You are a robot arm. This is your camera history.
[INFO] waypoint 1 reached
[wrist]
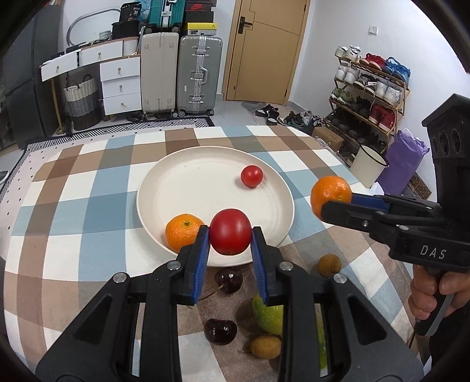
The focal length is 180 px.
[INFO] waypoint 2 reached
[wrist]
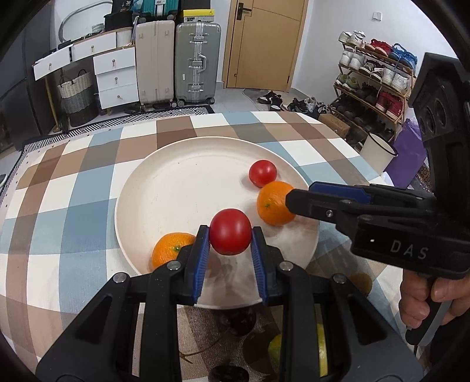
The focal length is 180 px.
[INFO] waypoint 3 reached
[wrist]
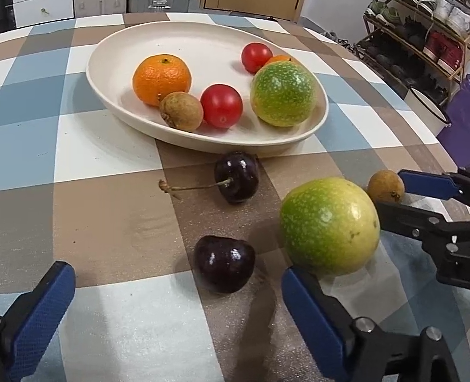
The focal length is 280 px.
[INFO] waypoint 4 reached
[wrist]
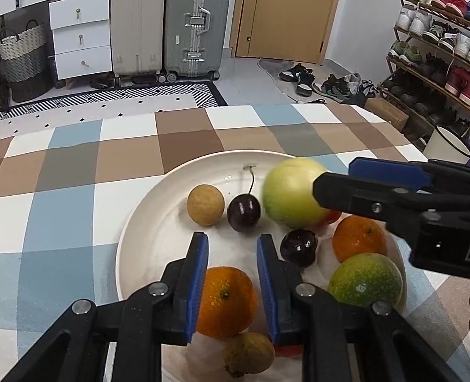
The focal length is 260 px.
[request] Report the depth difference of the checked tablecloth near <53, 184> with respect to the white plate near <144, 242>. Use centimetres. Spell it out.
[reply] Four centimetres
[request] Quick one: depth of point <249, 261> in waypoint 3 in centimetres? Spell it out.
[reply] Fourteen centimetres
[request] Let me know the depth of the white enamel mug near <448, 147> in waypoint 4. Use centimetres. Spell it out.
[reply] One hundred two centimetres
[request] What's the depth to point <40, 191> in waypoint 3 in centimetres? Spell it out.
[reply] Sixteen centimetres
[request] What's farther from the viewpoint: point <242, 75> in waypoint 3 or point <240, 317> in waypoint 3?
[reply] Point <242, 75> in waypoint 3
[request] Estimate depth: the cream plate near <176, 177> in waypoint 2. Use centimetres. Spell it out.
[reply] Twenty-five centimetres
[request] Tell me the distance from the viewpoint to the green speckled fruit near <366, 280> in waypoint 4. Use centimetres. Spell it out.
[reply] Fifteen centimetres
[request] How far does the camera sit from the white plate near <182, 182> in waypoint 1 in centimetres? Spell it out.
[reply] Thirty-one centimetres
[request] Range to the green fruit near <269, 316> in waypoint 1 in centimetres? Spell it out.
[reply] Fourteen centimetres
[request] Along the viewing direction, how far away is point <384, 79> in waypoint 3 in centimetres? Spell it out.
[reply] One hundred sixty-five centimetres
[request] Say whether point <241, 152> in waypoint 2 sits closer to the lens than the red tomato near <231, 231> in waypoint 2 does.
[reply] No
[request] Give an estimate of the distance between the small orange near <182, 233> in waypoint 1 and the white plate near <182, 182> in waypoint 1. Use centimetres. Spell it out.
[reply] Thirteen centimetres
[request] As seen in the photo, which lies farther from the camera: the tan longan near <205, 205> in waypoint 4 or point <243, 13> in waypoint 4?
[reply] Point <243, 13> in waypoint 4
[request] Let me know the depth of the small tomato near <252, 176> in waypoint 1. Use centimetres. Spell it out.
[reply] Thirty-two centimetres
